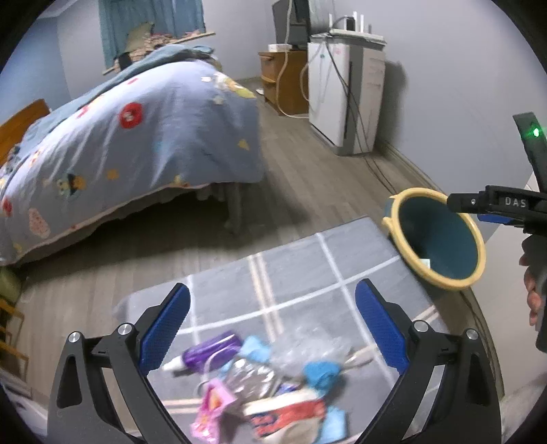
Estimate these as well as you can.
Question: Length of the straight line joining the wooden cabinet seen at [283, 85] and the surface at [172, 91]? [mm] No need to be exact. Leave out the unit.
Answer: 1070

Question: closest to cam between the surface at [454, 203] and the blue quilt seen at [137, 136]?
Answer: surface at [454, 203]

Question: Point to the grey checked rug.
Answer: [307, 266]

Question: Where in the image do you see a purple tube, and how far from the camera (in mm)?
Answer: [209, 351], 242 mm

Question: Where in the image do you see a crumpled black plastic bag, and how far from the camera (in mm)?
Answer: No crumpled black plastic bag in this image

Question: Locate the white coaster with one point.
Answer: White coaster not found

